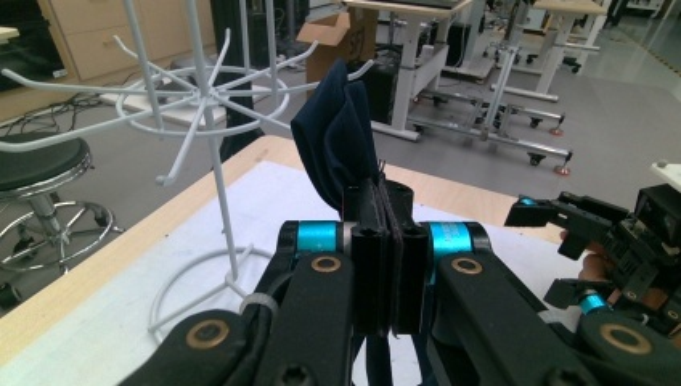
### Compared to point (259, 209), how much farther from the lens is point (140, 110) (centimetres)? No need to be exact. Answer in a sentence.
Point (140, 110) is more remote from the camera than point (259, 209) by 168 centimeters.

### So how far is point (402, 261) from point (570, 66) (centimetres)? No need to be exact. Answer in a sentence.
Measured in 3D, the distance from point (402, 261) to point (570, 66) is 441 centimeters.

### How far does the camera sit from point (570, 66) (centimetres)? No need to be exact. Answer in a sentence.
Point (570, 66) sits 356 centimeters from the camera.

### Looking at this photo, what's the depth of point (675, 171) (centimetres)? No need to be exact. Answer in a sentence.
The camera is separated from point (675, 171) by 26 centimeters.

### What's nearer the camera in this picture, point (402, 261) or point (423, 198)? Answer in a sentence.
In this photo, of point (402, 261) and point (423, 198), the one closer to the camera is point (402, 261).

